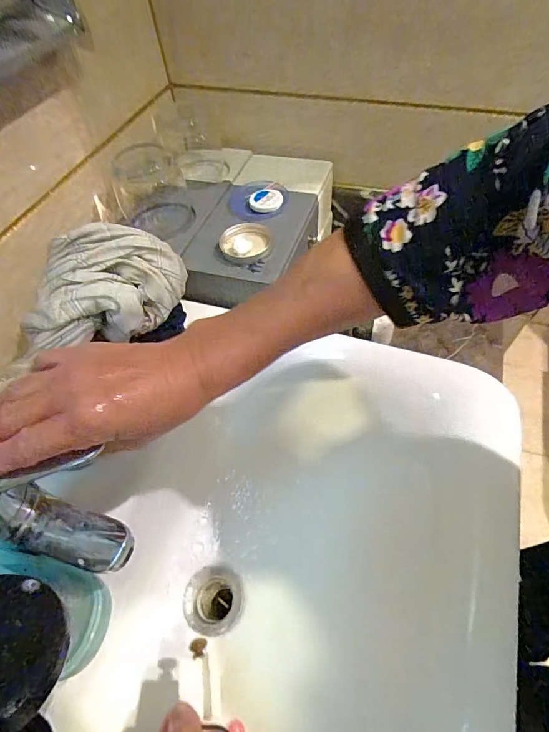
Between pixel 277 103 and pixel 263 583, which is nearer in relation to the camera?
pixel 263 583

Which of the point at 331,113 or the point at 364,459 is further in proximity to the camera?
the point at 331,113

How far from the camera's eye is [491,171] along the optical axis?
20.6 centimetres

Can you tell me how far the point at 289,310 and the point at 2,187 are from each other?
0.327 m

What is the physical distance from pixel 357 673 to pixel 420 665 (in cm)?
5.1

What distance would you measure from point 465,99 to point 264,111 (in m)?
0.259

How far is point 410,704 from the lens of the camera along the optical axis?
0.299 metres

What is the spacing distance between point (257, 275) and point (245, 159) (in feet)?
0.779

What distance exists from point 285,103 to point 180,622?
24.70 inches

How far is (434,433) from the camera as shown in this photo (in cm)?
37.3

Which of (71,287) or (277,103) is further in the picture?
(277,103)

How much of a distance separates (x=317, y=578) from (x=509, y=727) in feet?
0.558

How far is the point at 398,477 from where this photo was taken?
38.8 cm

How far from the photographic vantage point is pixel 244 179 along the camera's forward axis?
534 mm

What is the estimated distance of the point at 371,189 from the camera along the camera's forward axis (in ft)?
1.870

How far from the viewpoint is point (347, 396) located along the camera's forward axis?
0.408m

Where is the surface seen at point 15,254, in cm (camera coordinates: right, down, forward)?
(-26.0, -11.2, 39.7)

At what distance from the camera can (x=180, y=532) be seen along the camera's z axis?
0.431m

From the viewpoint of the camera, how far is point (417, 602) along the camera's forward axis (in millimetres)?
343

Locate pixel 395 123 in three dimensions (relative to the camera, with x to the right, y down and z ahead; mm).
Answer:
(152, -304, 496)

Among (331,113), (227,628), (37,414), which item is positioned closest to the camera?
(37,414)

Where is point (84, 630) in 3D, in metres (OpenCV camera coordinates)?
(-0.128, 0.177, 0.265)

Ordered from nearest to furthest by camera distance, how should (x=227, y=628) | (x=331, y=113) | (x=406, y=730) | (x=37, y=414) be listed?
1. (x=37, y=414)
2. (x=406, y=730)
3. (x=227, y=628)
4. (x=331, y=113)
